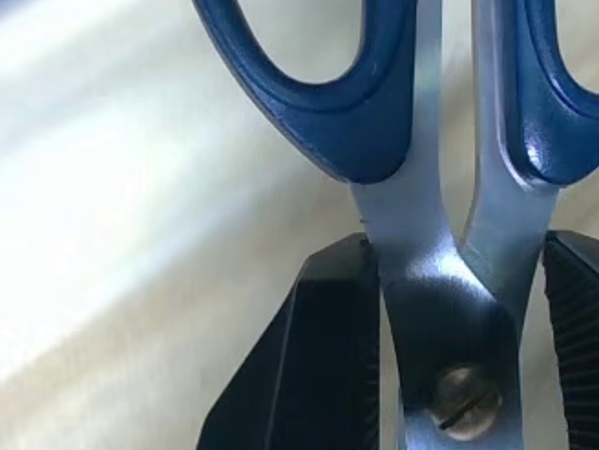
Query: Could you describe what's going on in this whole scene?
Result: A pair of scissors with blue handles lies between two black gripper jaws, with its metal blades running down out of the bottom of the frame. The surface behind is pale and blurry, with bright light on the left and soft shadowy streaks across it.
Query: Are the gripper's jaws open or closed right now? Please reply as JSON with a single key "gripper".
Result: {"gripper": "open"}
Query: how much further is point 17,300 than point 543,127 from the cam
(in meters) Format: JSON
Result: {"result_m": 0.113}
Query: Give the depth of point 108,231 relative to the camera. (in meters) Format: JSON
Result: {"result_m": 0.197}
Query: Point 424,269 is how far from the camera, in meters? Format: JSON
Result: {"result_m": 0.090}
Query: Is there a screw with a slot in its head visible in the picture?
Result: Yes, there is.
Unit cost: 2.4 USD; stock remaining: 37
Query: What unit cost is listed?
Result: 2.4 USD
